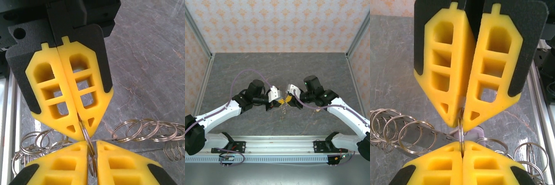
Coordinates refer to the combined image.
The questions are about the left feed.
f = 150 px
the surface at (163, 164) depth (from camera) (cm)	26
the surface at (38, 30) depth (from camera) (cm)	8
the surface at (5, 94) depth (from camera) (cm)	35
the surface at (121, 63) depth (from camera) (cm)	37
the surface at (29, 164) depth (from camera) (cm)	6
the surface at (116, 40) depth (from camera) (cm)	41
